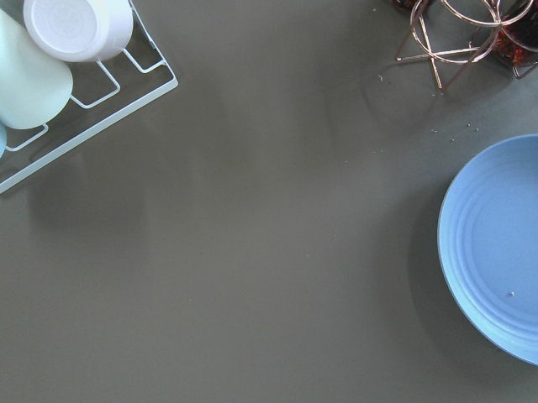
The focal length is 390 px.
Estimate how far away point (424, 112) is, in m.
0.43
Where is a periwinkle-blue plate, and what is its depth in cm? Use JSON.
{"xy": [496, 252], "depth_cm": 39.8}
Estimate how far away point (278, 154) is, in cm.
42.0
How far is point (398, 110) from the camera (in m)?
0.43
